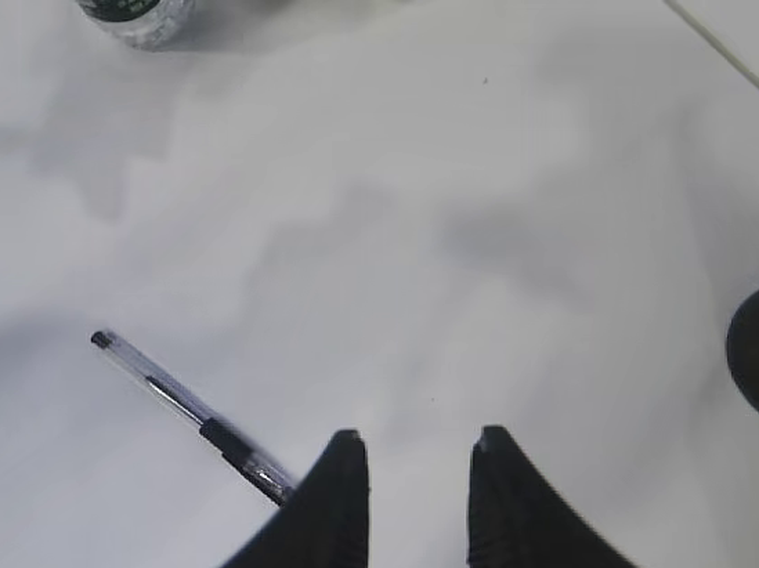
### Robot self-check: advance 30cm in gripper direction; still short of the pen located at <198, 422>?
No

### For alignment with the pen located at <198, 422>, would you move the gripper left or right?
Left

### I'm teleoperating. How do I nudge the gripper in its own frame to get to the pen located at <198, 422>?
Left 11.3cm / down 13.6cm / forward 21.3cm

